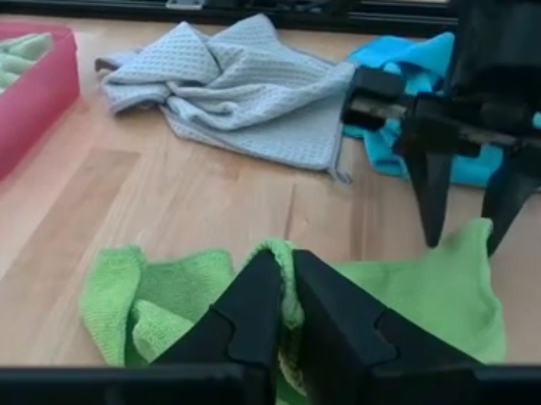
Q: Under 40 centimeters from my fingertips to the green towel at <146, 298>?
A: Yep.
